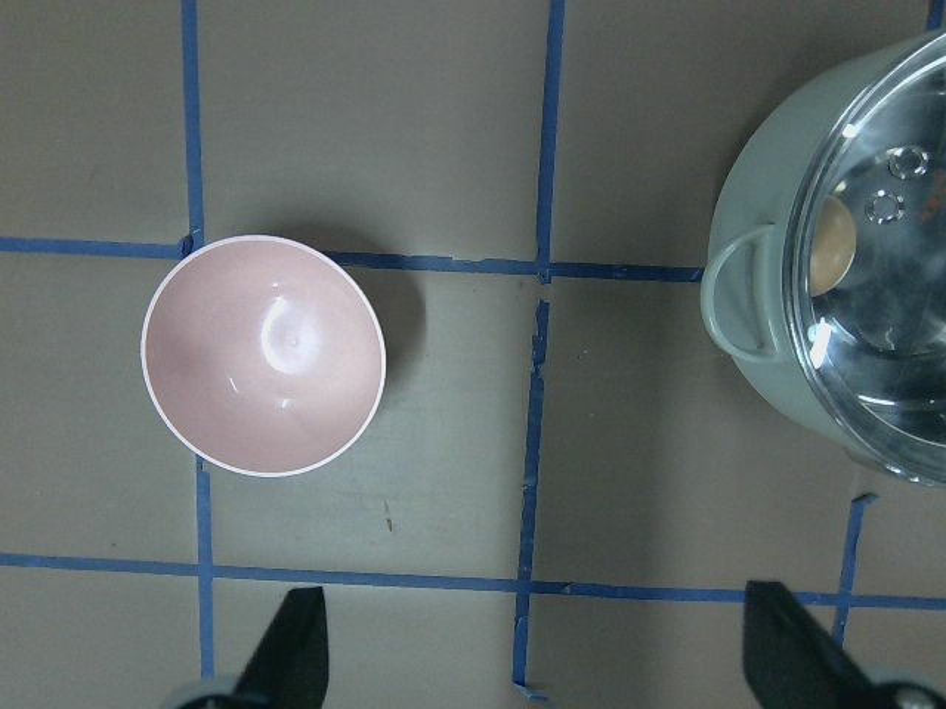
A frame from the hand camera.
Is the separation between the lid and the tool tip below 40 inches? yes
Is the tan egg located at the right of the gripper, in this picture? yes
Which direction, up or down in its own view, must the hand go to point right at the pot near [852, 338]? up
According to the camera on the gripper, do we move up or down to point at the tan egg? up
